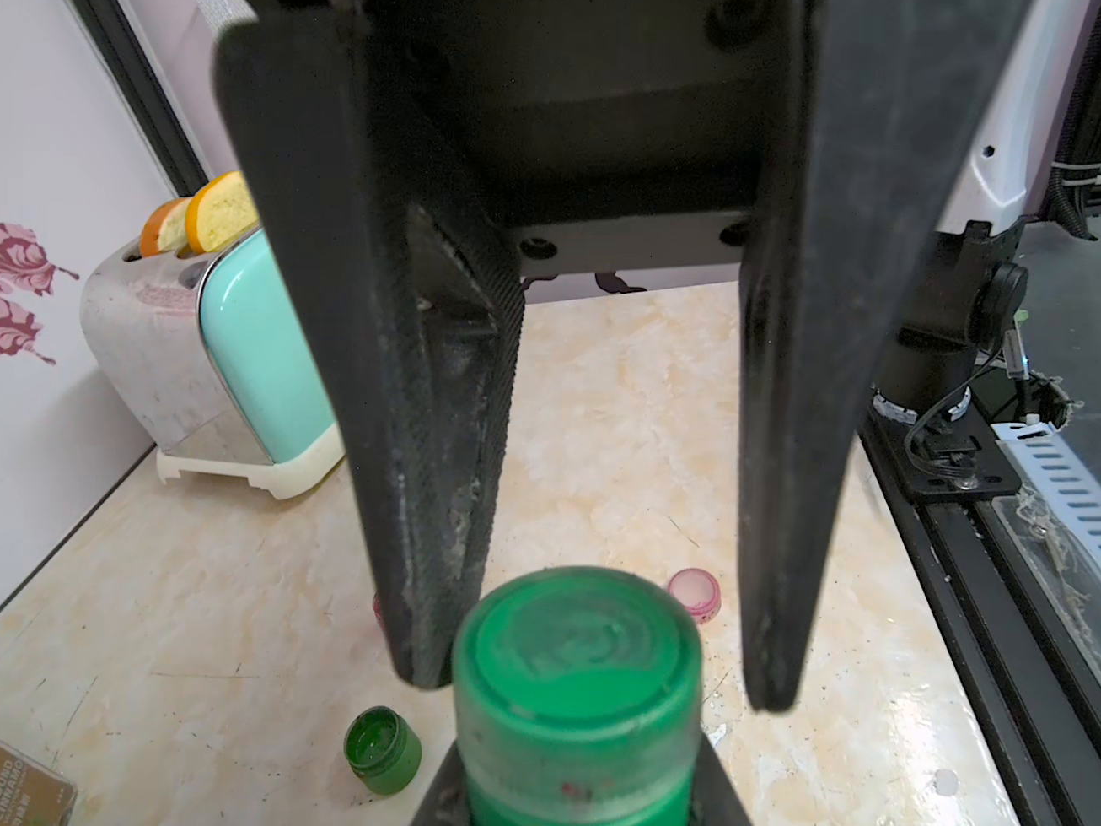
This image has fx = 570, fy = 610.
Give your best guess for how wide the small green paint pot is. [inches] Number only.
Answer:
1.7
Can you tell how far the small green paint pot is from the camera in inches? Number only.
Answer:
12.1
